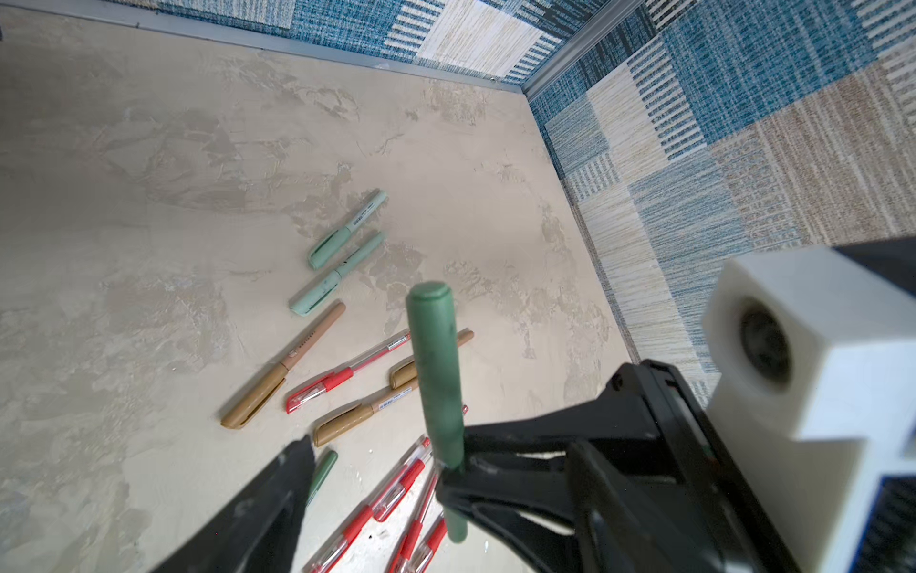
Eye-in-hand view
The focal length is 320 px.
Query: How far must the jaws travel forward to reach the level of the red pen at pixel (x=335, y=378) (m)? Round it.
Result: 0.18 meters.
Query: Is the red pen at pixel (x=335, y=378) located on the left relative to the gripper in this image? Yes or no?
Result: Yes.
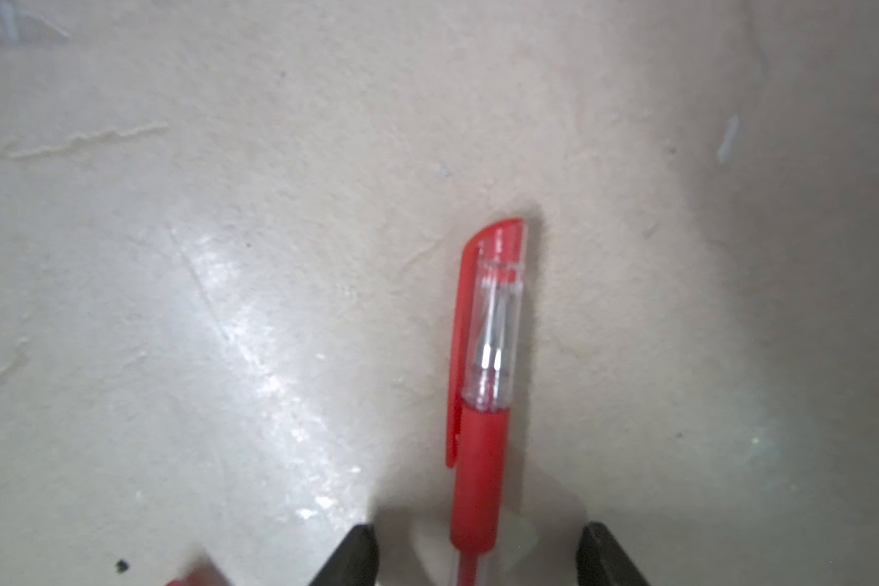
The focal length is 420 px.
Query: How far must the jaws travel forward to reach the level of the red pen at pixel (x=490, y=269) (m)? Round it.
Result: 0.02 meters.
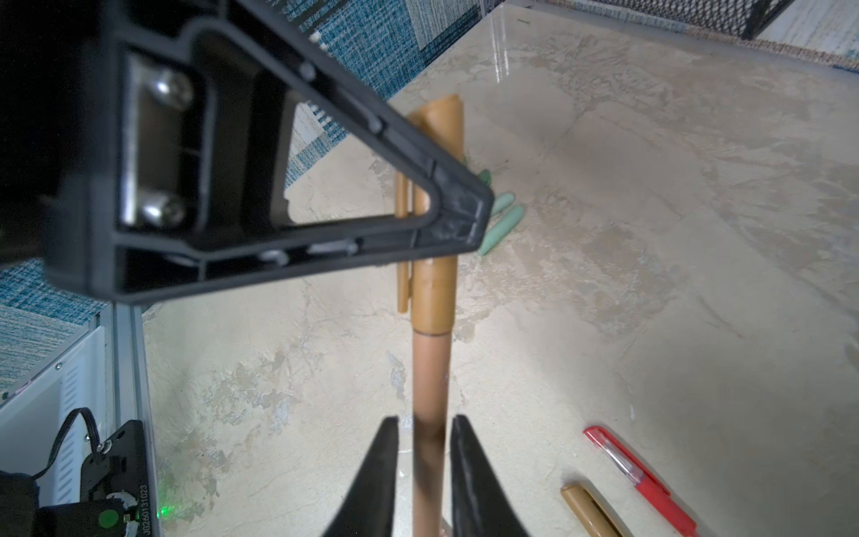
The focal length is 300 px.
Query: How far must the jaws travel forward to reach the level of the tan plastic pen at pixel (x=434, y=366) (m)? Round it.
Result: 0.01 meters.
